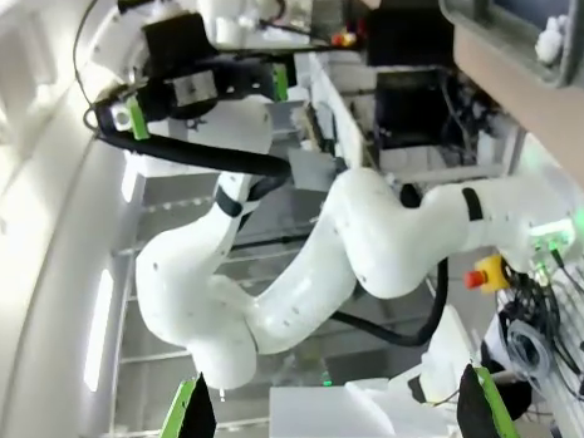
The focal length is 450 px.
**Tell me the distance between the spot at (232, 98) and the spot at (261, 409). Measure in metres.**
2.699

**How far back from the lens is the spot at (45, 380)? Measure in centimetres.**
222.6

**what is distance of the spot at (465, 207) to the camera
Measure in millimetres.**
671

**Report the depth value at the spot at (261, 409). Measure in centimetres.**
271.5

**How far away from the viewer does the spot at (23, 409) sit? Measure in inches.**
76.0

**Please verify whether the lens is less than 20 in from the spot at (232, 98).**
yes

